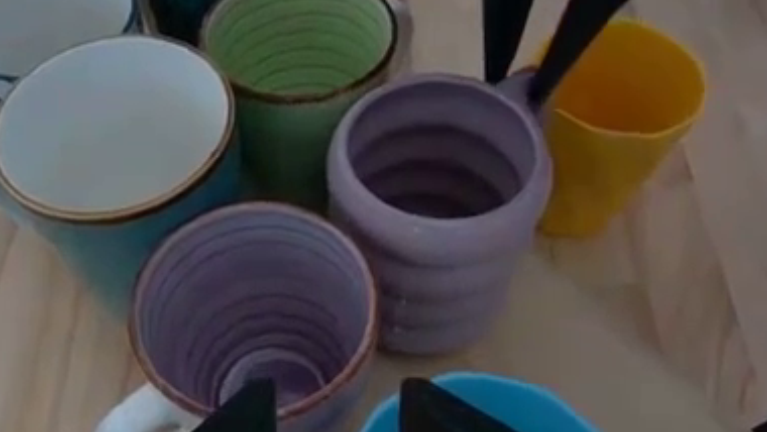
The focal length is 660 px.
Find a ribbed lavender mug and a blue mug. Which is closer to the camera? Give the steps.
Ribbed lavender mug: at (439, 154), depth ≈ 28.3 cm
Blue mug: at (537, 406), depth ≈ 20.8 cm
Comparison: 20.8 < 28.3
Answer: blue mug
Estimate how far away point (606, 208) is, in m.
0.371
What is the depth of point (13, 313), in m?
0.389
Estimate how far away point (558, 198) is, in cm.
37.2
